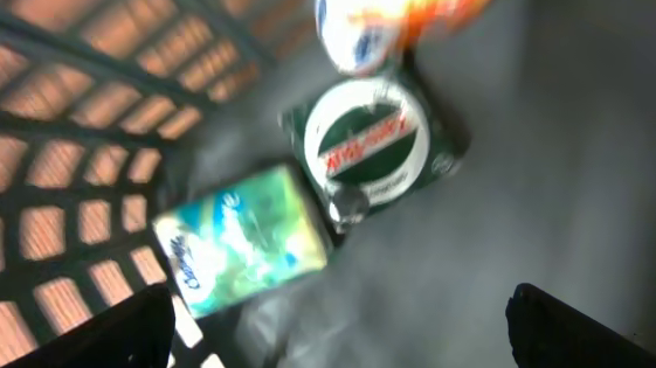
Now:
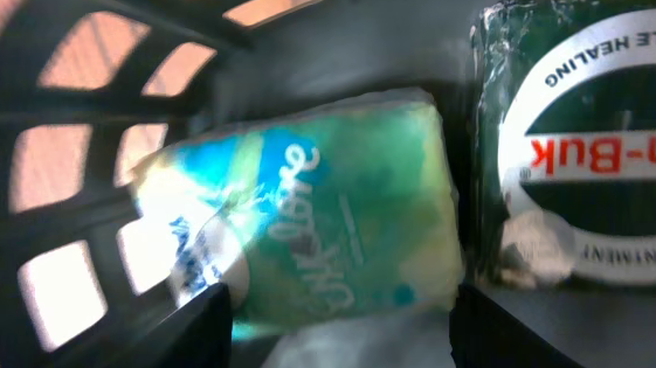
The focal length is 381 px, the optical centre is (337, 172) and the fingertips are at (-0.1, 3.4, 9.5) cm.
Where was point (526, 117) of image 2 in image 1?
[314, 149]
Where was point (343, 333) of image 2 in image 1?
[278, 292]
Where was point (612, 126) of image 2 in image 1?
[349, 137]
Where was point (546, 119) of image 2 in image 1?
[322, 146]
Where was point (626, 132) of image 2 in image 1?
[354, 136]
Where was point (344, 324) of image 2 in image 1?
[276, 288]
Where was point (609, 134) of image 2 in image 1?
[349, 141]
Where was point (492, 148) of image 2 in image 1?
[308, 168]
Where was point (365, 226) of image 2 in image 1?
[265, 226]
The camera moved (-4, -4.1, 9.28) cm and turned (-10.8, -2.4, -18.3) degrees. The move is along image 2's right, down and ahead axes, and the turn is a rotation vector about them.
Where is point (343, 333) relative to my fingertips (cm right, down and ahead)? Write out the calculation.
Match in image 1: (278, 292)
Lens distortion: small
Corrected for the turn = (278, 292) rotated by (10.8, 2.4, 18.3) degrees = (274, 196)
Parallax in y = 196 - 333 = -137 px
Pixels from centre = 196 - 172 = 24 px
Depth = (focal length · move down - pixels from centre · move ahead) / parallax = (381 · (-4.1) - 24 · 9.28) / (-137) = (-1562.1 - 222.72) / (-137) = -1784.82 / (-137) = 13.0 cm
Right of the camera = (x - centre x) · depth / focal length = (343 - 337) · 13.0 / 381 = 0.2 cm
Down from the camera = (y - centre y) · depth / focal length = (333 - 172) · 13.0 / 381 = 5.5 cm
From the fingertips = (right, down, depth) - fingertips = (0.2, 5.5, 13.0) - (-0.1, 3.4, 9.5) = (0.3, 2.1, 3.5) cm
If I closed now, would that point be between the fingertips? no
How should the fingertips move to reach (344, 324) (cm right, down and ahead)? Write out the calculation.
Match in image 1: (276, 288)
Lens distortion: small
Corrected for the turn = (276, 288) rotated by (10.8, 2.4, 18.3) degrees = (273, 192)
Parallax in y = 192 - 324 = -132 px
Pixels from centre = 192 - 172 = 20 px
Depth = (focal length · move down - pixels from centre · move ahead) / parallax = (381 · (-4.1) - 20 · 9.28) / (-132) = (-1562.1 - 185.6) / (-132) = -1747.7 / (-132) = 13.2 cm
Right of the camera = (x - centre x) · depth / focal length = (344 - 337) · 13.2 / 381 = 0.2 cm
Down from the camera = (y - centre y) · depth / focal length = (324 - 172) · 13.2 / 381 = 5.3 cm
From the fingertips = (right, down, depth) - fingertips = (0.2, 5.3, 13.2) - (-0.1, 3.4, 9.5) = (0.3, 1.9, 3.7) cm
If I closed now, would that point be between the fingertips? no
